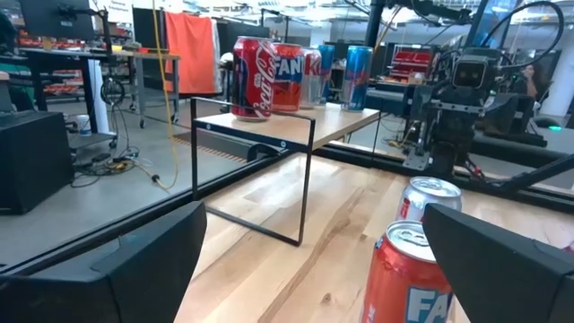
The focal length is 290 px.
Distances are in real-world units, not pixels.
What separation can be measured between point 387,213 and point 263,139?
274 mm

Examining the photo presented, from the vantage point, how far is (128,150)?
314.2 centimetres

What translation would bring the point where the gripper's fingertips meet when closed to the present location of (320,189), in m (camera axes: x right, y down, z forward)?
(0.053, 0.032, 0.487)

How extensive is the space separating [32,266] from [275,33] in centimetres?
470.4

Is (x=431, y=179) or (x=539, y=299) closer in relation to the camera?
(x=539, y=299)

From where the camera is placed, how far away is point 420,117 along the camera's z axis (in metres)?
0.50

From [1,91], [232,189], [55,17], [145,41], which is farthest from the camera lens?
[145,41]

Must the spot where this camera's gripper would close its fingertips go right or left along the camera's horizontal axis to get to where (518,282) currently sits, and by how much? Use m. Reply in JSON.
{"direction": "right", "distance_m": 0.045}

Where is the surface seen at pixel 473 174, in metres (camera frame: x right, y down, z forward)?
(0.414, 0.022, 0.647)

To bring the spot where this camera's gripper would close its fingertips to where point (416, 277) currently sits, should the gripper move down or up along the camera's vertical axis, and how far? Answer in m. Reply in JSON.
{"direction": "down", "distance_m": 0.061}

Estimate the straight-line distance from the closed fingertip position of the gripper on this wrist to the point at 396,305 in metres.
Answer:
0.15

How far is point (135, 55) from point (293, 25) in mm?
2201

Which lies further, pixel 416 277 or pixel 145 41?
pixel 145 41

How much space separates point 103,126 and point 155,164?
99.4 centimetres

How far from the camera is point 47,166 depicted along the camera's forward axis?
209.9 cm

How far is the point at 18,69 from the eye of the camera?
272.5 centimetres

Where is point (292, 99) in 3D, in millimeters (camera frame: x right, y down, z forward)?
(6, -120, 531)

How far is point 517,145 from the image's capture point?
817 millimetres

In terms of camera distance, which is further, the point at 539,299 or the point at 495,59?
the point at 495,59

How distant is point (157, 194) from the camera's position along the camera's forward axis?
7.616 feet

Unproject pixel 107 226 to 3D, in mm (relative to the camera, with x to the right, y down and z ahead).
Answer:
(-250, 85, 395)

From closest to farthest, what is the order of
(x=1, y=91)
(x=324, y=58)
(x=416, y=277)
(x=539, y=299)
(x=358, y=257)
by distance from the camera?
(x=539, y=299) → (x=416, y=277) → (x=358, y=257) → (x=324, y=58) → (x=1, y=91)

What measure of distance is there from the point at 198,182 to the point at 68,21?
310.6 centimetres

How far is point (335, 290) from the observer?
338 mm

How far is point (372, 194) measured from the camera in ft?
1.94

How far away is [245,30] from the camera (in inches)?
182.73

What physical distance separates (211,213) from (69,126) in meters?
3.60
